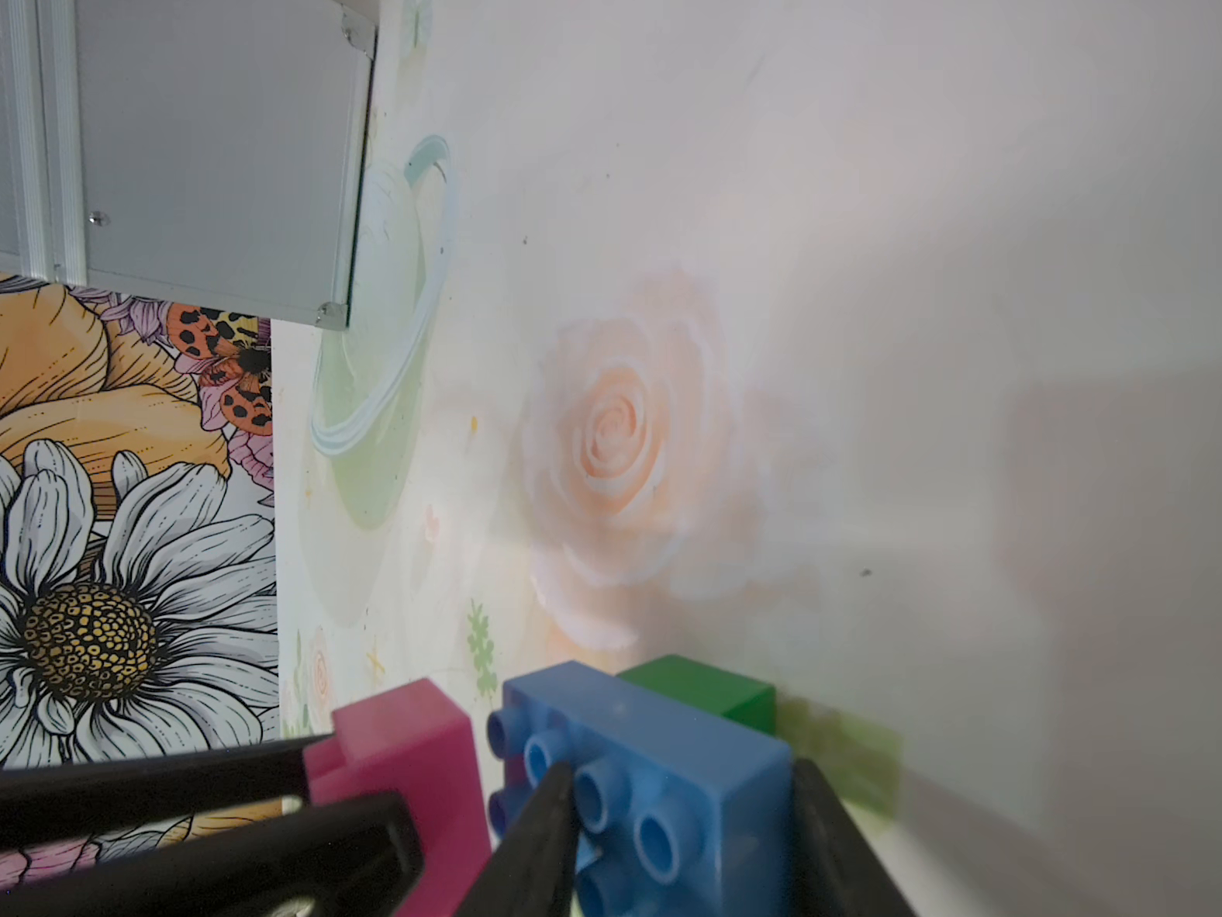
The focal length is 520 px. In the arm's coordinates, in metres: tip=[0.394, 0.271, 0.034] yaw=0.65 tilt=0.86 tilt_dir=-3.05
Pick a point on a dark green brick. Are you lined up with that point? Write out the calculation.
Dark green brick: at (718, 691)
Going straight down, the gripper lands at: (684, 779)
Error right in the image ~ -0.011 m, ignoring height (the point only appears right of the landing spot because of the viewpoint)
Error up in the image ~ 0.006 m
Image right, in the arm's axes = (cos(yaw), sin(yaw)) = (cos(0.65), sin(0.65)) = (0.796, 0.605)
Image up, in the arm's axes = (-sin(yaw), cos(yaw)) = (-0.605, 0.796)
Move = error right * image right + error up * image up = -0.011 * (0.796, 0.605) + 0.006 * (-0.605, 0.796) = (-0.012, -0.002) m
Goal = tip + move = (0.394, 0.271) + (-0.012, -0.002) = (0.382, 0.269) m
Distance to move = sqrt((-0.012)**2 + (-0.002)**2) = 0.012 m
Lined up (within 0.02 m)? 0.012 < 0.02, so yes
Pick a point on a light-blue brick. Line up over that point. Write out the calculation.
Light-blue brick: at (681, 779)
Going straight down, the gripper lands at: (684, 779)
Error right in the image ~ 0.004 m
Error up in the image ~ 0.004 m
Image right, in the arm's axes = (cos(yaw), sin(yaw)) = (cos(0.65), sin(0.65)) = (0.796, 0.605)
Image up, in the arm's axes = (-sin(yaw), cos(yaw)) = (-0.605, 0.796)
Move = error right * image right + error up * image up = 0.004 * (0.796, 0.605) + 0.004 * (-0.605, 0.796) = (0.001, 0.006) m
Goal = tip + move = (0.394, 0.271) + (0.001, 0.006) = (0.395, 0.277) m
Distance to move = sqrt(0.001**2 + 0.006**2) = 0.006 m
Lined up already (within 0.02 m)? 0.006 < 0.02, so yes
